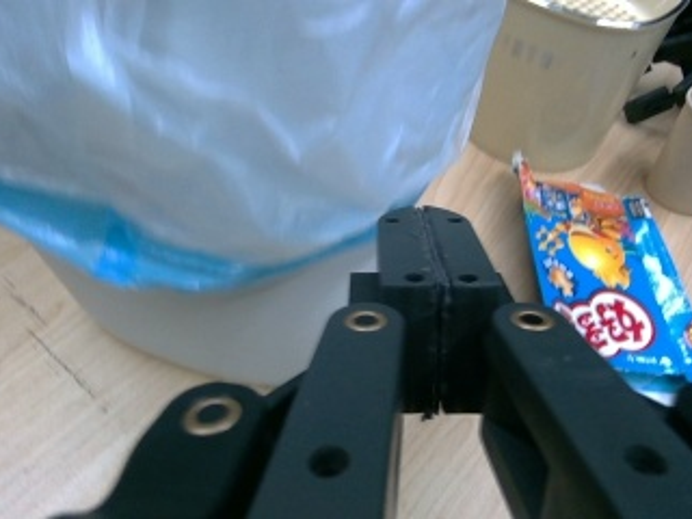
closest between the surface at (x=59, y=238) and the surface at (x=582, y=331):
the surface at (x=59, y=238)
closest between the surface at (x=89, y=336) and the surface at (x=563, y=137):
the surface at (x=89, y=336)
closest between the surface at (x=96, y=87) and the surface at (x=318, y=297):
the surface at (x=96, y=87)
